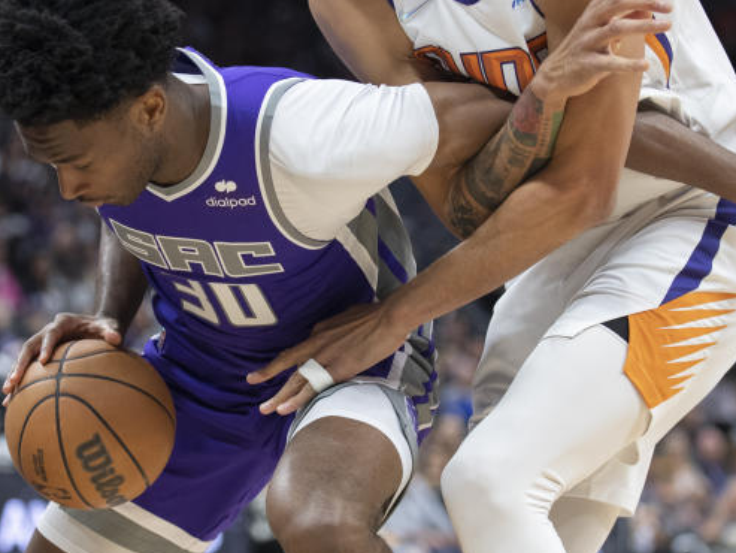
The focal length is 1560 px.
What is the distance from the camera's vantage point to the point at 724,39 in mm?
20009

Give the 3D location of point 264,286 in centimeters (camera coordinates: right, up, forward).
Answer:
(-21, -2, 320)

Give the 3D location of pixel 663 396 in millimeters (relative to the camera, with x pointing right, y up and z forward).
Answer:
(590, -239, 3168)

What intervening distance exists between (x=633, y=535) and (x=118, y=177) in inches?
329

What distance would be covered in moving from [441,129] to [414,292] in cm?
33

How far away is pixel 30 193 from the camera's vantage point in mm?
13507

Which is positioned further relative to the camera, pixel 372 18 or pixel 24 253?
pixel 24 253

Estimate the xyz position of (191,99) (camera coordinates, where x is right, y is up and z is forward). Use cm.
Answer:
(-35, 35, 307)

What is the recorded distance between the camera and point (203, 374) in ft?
11.2

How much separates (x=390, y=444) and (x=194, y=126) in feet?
2.40

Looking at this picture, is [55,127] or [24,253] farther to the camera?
[24,253]

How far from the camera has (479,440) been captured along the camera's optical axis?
300cm

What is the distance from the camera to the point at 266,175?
3.02 metres

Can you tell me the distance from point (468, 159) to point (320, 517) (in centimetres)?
81

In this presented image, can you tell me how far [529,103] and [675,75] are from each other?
1.79ft

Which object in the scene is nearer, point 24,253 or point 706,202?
point 706,202

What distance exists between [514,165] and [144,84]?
742 mm

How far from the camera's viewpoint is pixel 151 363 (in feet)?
11.6

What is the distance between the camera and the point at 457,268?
309cm

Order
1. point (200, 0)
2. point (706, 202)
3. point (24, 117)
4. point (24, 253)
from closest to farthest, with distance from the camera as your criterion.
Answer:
point (24, 117) → point (706, 202) → point (24, 253) → point (200, 0)

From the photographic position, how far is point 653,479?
11925mm

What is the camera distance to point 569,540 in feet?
11.3

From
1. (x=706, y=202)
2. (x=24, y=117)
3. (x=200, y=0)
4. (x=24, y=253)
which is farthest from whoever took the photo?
(x=200, y=0)
